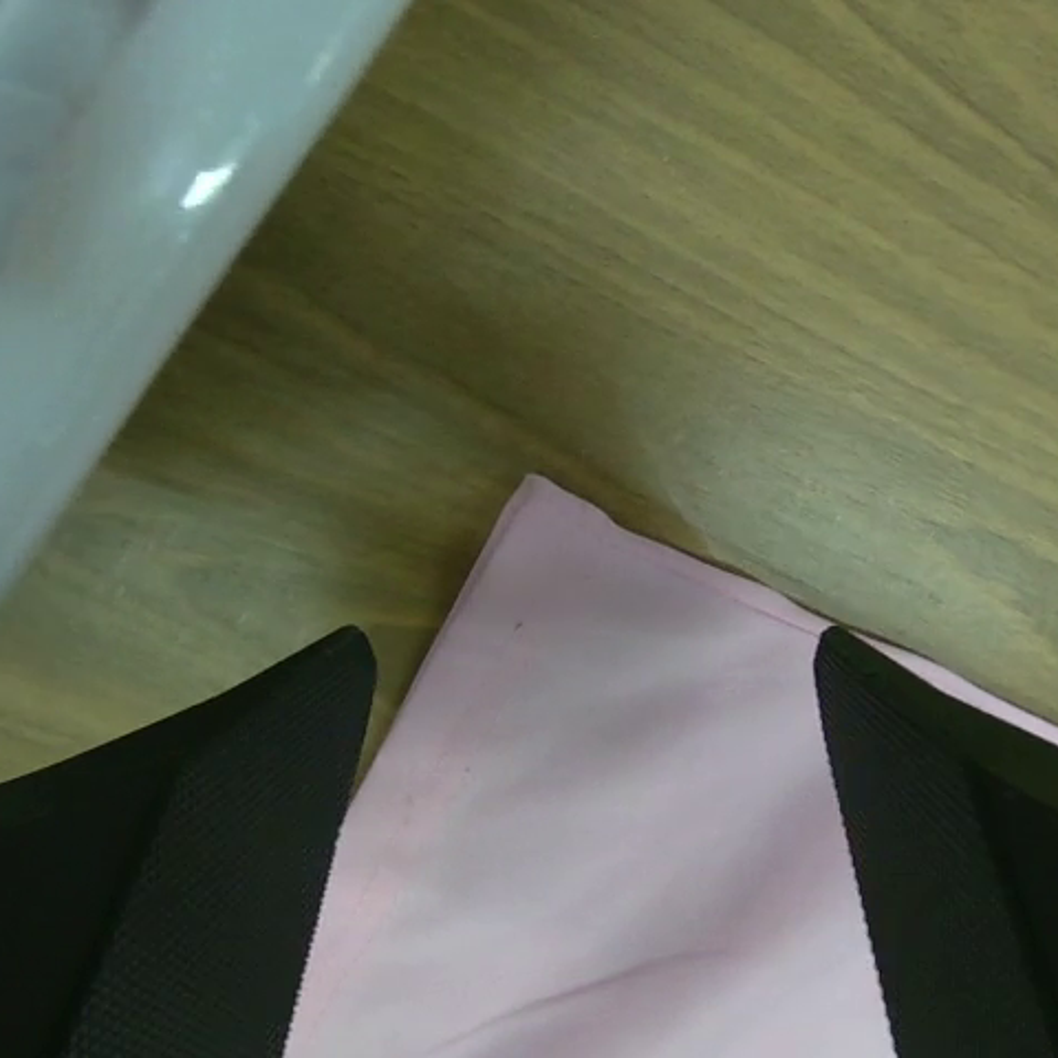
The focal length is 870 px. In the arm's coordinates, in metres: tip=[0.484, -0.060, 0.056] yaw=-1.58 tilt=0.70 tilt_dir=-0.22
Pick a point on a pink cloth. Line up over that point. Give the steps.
Pink cloth: at (591, 860)
Going straight down, the gripper lands at: (566, 596)
Offset right in the image ~ 0.005 m
Offset up in the image ~ -0.064 m
Image right, in the arm's axes = (cos(yaw), sin(yaw)) = (cos(-1.58), sin(-1.58)) = (-0.009, -1.000)
Image up, in the arm's axes = (-sin(yaw), cos(yaw)) = (1.000, -0.009)
Move = offset right * image right + offset up * image up = 0.005 * (-0.009, -1.000) + (-0.064) * (1.000, -0.009) = (-0.064, -0.004) m
New position = tip + move = (0.484, -0.060) + (-0.064, -0.004) = (0.420, -0.064) m
Distance to move = sqrt((-0.064)**2 + (-0.004)**2) = 0.064 m
Lined up already (within 0.02 m)? 0.064 >= 0.02, so no
